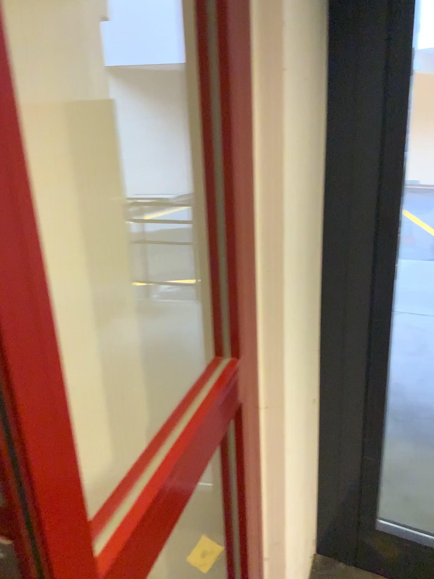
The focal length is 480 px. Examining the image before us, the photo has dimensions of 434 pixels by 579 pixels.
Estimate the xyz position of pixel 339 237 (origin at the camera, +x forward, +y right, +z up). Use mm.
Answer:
(1372, 352, 130)

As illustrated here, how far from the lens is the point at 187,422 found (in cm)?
71

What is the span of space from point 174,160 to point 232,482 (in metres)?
0.68

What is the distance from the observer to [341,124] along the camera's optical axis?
4.17 feet

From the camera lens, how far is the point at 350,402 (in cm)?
151

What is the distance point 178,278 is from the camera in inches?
42.0

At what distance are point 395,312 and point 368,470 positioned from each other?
1856 mm

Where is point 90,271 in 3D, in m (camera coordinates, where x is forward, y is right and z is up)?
(1.26, -0.33, 0.03)

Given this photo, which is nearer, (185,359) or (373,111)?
(185,359)

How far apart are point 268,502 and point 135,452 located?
44cm

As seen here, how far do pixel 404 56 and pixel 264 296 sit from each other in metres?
0.71

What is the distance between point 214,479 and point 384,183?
87 centimetres

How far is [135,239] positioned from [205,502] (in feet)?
2.29

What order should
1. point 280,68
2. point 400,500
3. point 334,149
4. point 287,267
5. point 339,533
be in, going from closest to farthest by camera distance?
point 280,68, point 287,267, point 334,149, point 339,533, point 400,500

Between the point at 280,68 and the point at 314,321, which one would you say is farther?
the point at 314,321

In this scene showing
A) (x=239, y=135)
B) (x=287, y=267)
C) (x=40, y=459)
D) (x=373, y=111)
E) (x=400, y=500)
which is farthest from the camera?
(x=400, y=500)

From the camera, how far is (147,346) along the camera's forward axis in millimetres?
1151

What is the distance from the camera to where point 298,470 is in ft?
4.44

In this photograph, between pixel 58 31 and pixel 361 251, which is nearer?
pixel 58 31

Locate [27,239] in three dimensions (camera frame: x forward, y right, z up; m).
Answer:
(0.35, -0.14, 0.03)

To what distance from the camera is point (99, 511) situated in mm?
586

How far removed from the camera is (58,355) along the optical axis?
1.29 m

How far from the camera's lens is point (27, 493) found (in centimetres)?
38
